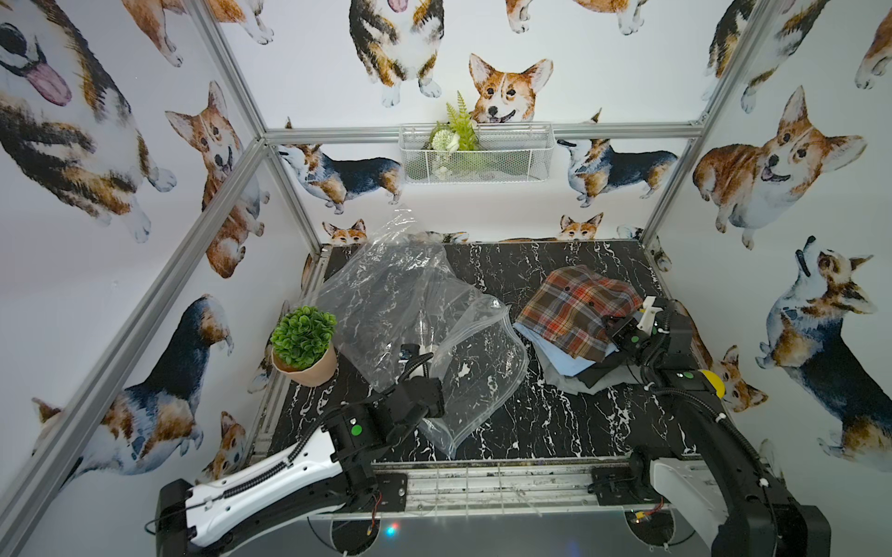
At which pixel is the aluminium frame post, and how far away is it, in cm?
(748, 33), 78.5 cm
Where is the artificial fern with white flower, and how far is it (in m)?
(459, 133), 0.833 m
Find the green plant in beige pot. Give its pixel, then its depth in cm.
(304, 351), 82.5 cm
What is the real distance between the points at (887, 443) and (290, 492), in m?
0.937
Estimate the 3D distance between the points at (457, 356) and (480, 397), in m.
0.127
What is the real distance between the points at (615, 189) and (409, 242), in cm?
72.5
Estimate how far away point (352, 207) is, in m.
1.138
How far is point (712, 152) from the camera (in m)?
0.957
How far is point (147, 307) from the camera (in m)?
0.570
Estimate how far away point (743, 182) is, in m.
0.850
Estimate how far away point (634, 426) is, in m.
0.846
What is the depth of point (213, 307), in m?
0.747
